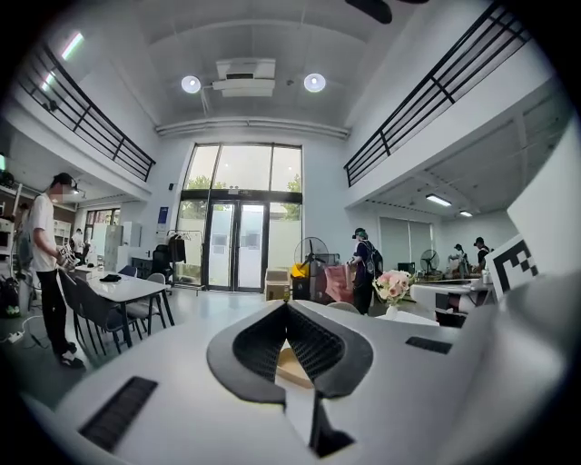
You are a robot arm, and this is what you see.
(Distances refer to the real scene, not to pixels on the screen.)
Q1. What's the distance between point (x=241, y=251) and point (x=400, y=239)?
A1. I get 502.9 cm.

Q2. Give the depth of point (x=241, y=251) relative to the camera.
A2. It's about 342.8 cm away.

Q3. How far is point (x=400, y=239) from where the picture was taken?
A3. 386.1 cm from the camera.

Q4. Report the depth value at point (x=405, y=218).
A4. Its depth is about 392.8 cm.

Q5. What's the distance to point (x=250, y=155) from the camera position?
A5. Around 378.9 cm.

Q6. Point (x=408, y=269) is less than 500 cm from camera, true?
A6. Yep

